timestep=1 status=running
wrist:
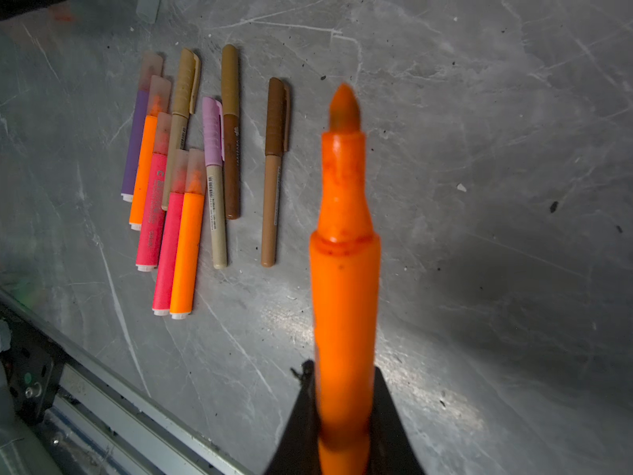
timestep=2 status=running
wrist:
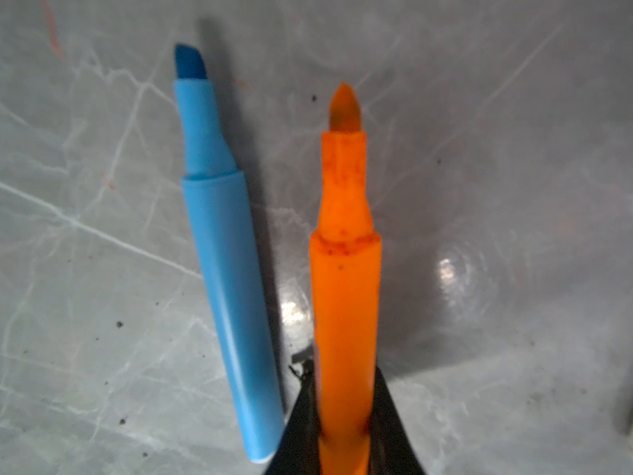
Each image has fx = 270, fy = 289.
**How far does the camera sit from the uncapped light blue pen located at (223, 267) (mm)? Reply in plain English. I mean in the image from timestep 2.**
It's 71 millimeters away.

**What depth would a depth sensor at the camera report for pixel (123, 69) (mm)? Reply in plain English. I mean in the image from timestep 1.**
I'd say 294 millimeters.

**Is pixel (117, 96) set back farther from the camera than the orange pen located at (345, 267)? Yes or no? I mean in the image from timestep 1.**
Yes.

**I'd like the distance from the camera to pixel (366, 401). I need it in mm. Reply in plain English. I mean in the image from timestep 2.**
That's 70 millimeters.

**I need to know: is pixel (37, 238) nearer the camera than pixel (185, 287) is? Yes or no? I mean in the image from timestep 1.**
No.

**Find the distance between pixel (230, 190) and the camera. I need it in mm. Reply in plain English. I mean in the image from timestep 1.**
I'd estimate 222 millimeters.

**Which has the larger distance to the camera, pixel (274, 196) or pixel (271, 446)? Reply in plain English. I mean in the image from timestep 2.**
Looks like pixel (271, 446).

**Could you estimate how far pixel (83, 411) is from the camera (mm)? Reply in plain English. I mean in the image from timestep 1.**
About 289 millimeters from the camera.

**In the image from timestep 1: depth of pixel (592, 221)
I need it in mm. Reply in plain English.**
Its depth is about 135 millimeters.

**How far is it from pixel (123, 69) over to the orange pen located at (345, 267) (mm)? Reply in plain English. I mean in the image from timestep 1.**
That's roughly 357 millimeters.

